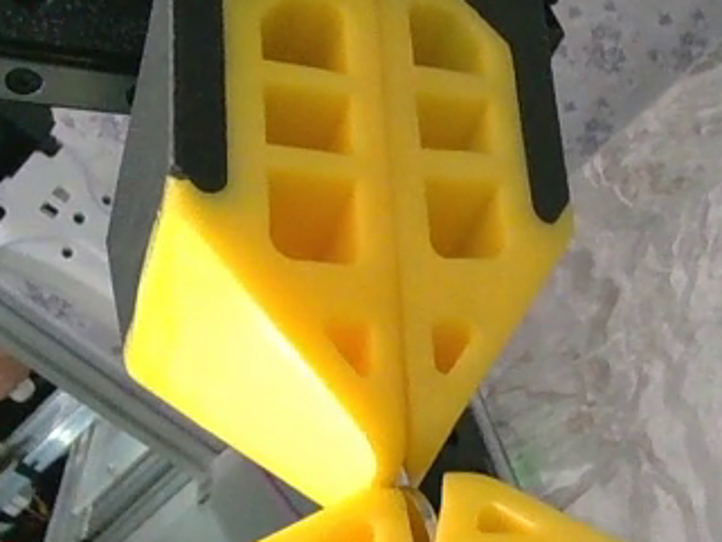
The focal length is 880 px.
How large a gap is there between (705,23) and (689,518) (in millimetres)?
498

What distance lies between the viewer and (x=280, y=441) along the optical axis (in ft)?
0.331

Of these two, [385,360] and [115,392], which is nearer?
[385,360]

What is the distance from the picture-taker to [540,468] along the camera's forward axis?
0.549 metres

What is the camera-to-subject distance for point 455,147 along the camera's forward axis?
0.113 metres

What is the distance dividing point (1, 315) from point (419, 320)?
2.442 ft

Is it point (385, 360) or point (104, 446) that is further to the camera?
point (104, 446)

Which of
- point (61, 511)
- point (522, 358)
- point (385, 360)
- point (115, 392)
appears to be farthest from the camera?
point (61, 511)

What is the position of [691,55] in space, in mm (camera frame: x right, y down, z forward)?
(306, -199, 782)

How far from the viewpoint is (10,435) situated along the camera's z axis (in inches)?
51.30

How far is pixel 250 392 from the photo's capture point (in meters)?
0.100

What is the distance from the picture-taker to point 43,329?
0.793 meters

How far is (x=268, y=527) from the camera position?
0.740 metres

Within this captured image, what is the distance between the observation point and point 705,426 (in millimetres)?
474

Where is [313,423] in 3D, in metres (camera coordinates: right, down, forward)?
(-0.005, 0.016, 0.095)

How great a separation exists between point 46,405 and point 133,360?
4.131 ft

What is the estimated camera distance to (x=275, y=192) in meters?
0.097

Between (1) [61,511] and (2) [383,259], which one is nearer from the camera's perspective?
(2) [383,259]

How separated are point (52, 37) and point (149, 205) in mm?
52

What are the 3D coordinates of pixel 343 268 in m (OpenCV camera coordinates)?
(-0.002, 0.000, 0.095)

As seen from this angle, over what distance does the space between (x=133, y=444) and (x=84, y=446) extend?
0.553 feet

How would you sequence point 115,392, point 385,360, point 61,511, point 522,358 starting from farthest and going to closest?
point 61,511 → point 115,392 → point 522,358 → point 385,360

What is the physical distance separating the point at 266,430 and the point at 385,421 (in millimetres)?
17
